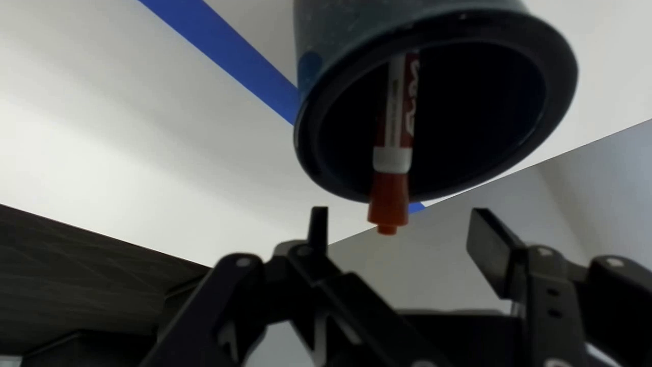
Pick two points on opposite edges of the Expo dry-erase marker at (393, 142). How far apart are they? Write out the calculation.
Physical size ≈ 1.6 cm
Edges: (375, 141), (412, 144)
Size in the image = sqrt((412 - 375)^2 + (144 - 141)^2) = 37 px
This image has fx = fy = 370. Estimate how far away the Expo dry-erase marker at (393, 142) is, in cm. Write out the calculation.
Depth = focal length * physical size / size in the image = 370 * 1.6 / 37 = 16.0 cm
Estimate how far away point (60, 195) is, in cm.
29.3
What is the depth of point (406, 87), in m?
0.155
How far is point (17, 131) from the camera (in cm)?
23.6
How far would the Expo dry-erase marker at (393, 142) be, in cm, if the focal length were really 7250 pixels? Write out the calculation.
Depth = focal length * physical size / size in the image = 7250 * 1.6 / 37 = 313.5 cm
